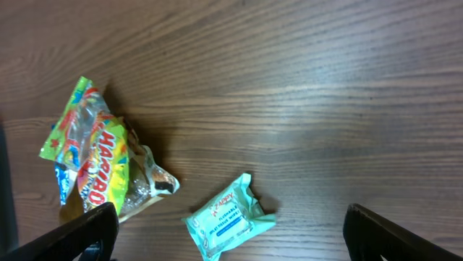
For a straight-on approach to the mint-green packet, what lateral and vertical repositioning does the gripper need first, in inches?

right 0.0 in, down 5.7 in

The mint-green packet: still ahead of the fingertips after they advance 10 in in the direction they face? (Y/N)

N

